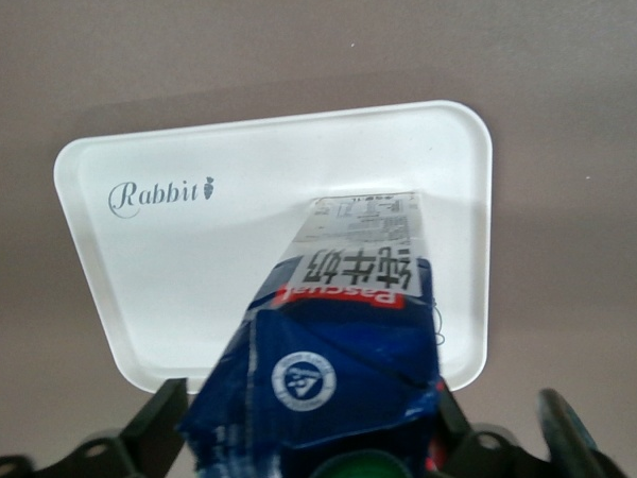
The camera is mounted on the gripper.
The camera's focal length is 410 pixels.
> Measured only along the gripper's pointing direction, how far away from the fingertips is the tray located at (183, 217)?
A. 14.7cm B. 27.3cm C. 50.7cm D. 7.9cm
A.
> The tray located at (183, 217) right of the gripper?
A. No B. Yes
A.
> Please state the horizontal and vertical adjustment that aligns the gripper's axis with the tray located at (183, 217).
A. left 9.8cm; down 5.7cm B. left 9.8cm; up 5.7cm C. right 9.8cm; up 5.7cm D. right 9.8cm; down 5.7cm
B.
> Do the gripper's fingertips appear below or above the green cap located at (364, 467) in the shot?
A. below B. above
B.
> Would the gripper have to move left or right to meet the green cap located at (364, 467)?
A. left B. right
B.
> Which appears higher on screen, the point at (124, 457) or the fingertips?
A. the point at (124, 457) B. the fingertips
B.
